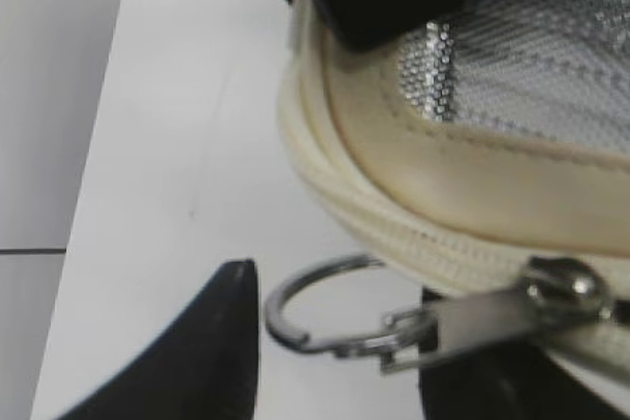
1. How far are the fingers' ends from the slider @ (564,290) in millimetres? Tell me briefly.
44 mm away.
